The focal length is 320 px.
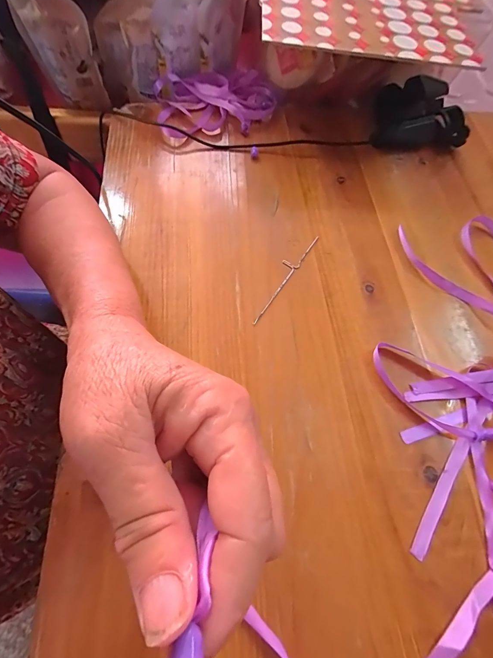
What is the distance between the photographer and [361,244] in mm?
335

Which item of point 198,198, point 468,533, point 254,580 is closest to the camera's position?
point 254,580

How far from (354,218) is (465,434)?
0.770 ft

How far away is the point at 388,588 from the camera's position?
0.207 meters

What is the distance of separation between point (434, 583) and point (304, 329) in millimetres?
200

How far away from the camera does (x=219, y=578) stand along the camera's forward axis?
91 millimetres

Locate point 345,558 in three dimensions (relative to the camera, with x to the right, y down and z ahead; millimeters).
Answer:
(67, 156, 213)

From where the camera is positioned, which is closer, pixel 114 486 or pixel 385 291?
pixel 114 486

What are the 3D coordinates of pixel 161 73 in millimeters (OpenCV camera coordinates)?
(-115, -346, 430)

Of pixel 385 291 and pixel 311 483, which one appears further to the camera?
pixel 385 291

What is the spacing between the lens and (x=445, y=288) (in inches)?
12.34

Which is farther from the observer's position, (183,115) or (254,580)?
(183,115)

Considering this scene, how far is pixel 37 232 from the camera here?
0.731 feet

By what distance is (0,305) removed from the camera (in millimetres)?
250

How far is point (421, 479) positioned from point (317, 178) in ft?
1.071

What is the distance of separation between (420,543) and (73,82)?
636 millimetres

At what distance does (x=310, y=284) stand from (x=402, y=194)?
0.202m

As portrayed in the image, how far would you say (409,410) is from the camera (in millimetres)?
262

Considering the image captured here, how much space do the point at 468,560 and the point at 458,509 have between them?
31mm

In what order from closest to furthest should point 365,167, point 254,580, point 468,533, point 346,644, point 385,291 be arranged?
point 254,580 < point 346,644 < point 468,533 < point 385,291 < point 365,167

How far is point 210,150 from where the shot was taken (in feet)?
1.238

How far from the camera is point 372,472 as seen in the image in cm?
23.9

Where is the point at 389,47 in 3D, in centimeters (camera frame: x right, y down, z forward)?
(15.2, -29.9, 33.7)
